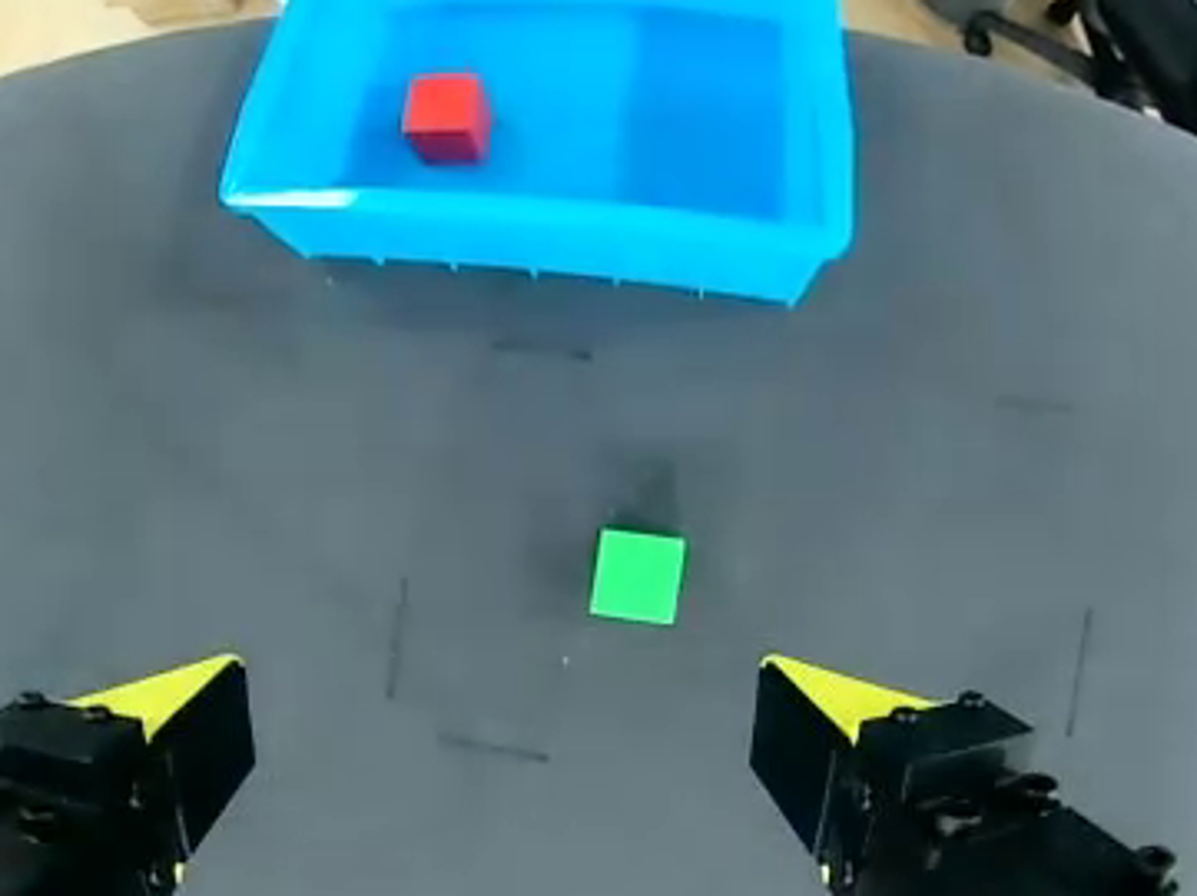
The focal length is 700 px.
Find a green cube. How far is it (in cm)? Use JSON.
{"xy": [641, 569], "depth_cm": 23.2}
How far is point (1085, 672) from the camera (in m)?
0.22
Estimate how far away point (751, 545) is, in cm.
25.4
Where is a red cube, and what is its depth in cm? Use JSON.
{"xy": [449, 111], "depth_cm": 27.0}
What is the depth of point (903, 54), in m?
0.28
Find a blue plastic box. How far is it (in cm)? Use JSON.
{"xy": [648, 38], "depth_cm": 29.3}
